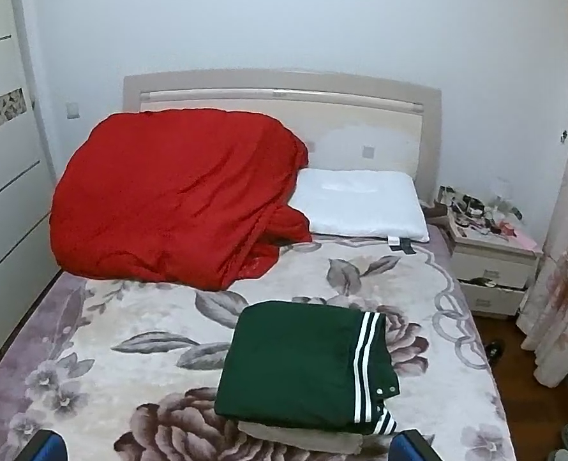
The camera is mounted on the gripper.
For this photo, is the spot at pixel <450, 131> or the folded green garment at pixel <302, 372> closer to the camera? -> The folded green garment at pixel <302, 372>.
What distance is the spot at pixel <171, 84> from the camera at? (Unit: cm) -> ~151.4 centimeters.
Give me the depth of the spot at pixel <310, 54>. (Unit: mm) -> ~1484 millimeters.
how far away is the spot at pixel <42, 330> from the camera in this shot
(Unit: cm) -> ~87.9 centimeters.
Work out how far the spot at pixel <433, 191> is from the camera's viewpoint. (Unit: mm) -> ~1668 millimeters.
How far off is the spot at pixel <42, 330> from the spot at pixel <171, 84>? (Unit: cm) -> ~110.1 centimeters.
